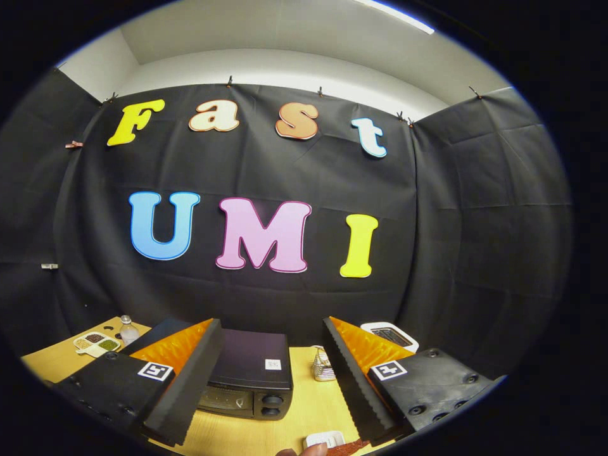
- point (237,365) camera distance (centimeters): 27
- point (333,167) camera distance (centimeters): 83
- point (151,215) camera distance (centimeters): 65
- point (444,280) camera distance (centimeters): 78
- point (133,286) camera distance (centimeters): 60
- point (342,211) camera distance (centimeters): 83
